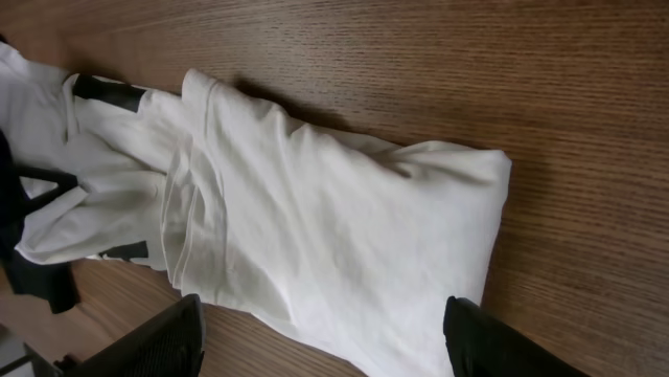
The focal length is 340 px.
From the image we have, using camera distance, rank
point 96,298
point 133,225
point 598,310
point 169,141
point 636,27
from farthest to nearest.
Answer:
point 96,298 > point 133,225 > point 169,141 > point 598,310 > point 636,27

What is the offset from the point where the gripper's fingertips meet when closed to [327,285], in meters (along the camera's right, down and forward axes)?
(-0.002, 0.023, 0.105)

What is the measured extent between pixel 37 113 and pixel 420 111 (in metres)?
0.321

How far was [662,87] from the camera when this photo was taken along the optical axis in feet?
0.430

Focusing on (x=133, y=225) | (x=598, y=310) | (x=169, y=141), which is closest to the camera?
(x=598, y=310)

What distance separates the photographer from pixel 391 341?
18.7cm

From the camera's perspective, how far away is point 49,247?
0.294m

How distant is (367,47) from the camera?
7.23 inches

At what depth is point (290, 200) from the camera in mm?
204

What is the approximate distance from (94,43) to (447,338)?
369 mm

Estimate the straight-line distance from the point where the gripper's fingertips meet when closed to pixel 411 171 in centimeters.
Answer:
9.5

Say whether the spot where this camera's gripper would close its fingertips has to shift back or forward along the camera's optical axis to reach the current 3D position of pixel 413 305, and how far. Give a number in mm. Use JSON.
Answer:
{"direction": "forward", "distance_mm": 82}

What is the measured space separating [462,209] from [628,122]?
0.244 feet

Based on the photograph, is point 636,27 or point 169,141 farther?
point 169,141

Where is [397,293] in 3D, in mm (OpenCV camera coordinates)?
(35, 57, 181)

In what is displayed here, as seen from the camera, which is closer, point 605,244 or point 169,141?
point 605,244

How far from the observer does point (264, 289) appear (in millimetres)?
229

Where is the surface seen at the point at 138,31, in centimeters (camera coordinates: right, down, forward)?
(-15.6, -12.6, 27.2)

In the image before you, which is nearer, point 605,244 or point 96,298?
point 605,244

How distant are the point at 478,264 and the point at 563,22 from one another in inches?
4.33

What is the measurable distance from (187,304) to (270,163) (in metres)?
0.129

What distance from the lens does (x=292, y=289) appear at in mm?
215

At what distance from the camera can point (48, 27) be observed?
0.338 metres

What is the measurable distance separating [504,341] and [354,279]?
12.9 centimetres

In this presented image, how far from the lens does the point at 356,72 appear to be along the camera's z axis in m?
0.190

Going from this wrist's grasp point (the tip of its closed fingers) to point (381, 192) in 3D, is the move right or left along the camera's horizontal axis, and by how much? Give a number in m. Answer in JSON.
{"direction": "right", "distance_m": 0.026}

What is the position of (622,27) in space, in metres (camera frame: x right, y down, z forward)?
(0.115, -0.063, 0.132)
